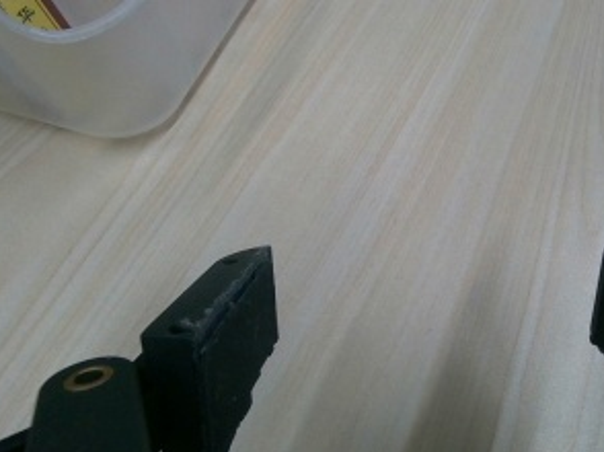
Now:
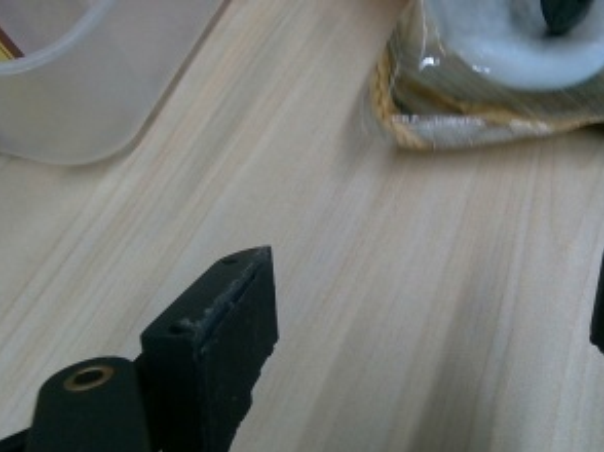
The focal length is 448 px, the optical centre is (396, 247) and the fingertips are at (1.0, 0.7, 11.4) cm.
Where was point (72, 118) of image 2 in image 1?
[118, 90]
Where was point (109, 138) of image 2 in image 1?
[149, 114]
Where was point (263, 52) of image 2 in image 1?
[298, 33]
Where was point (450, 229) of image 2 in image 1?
[482, 211]
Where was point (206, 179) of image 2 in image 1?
[242, 155]
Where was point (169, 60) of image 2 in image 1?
[208, 39]
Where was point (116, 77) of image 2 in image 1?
[159, 51]
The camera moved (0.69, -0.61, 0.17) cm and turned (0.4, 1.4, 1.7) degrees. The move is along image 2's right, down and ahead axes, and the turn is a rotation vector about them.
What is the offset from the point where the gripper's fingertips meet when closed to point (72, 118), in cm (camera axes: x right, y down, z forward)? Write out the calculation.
Same point in image 1: (118, 90)
Lens distortion: small
Corrected for the turn = (118, 90) rotated by (-0.4, -1.4, -1.7) degrees = (99, 100)
Shift in x = 99 − 72 = 27 px
Pixels from centre = 99 − 396 = -297 px
Depth = (focal length × move right − pixels from centre × move ahead) / shift = (448 × 0.69 − (-297) × 0.17) / 27 = (309.12 − (-50.49)) / 27 = 359.61 / 27 = 13.3 cm
Right of the camera = (x − centre x) × depth / focal length = (72 − 396) × 13.3 / 448 = -9.6 cm
Down from the camera = (y − centre y) × depth / focal length = (118 − 247) × 13.3 / 448 = -3.8 cm
Offset = (right, down, depth) − fingertips = (-9.6, -3.8, 13.3) − (1.0, 0.7, 11.4) = (-10.6, -4.5, 1.9) cm
Would the fingertips close on that exact spot? no
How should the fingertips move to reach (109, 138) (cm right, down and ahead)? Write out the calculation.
Same point in image 1: (149, 114)
Lens distortion: small
Corrected for the turn = (149, 114) rotated by (-0.4, -1.4, -1.7) degrees = (131, 123)
Shift in x = 131 − 109 = 22 px
Pixels from centre = 131 − 396 = -265 px
Depth = (focal length × move right − pixels from centre × move ahead) / shift = (448 × 0.69 − (-265) × 0.17) / 22 = (309.12 − (-45.05)) / 22 = 354.17 / 22 = 16.1 cm
Right of the camera = (x − centre x) × depth / focal length = (109 − 396) × 16.1 / 448 = -10.3 cm
Down from the camera = (y − centre y) × depth / focal length = (138 − 247) × 16.1 / 448 = -3.9 cm
Offset = (right, down, depth) − fingertips = (-10.3, -3.9, 16.1) − (1.0, 0.7, 11.4) = (-11.3, -4.6, 4.7) cm
Would the fingertips close on that exact spot? no
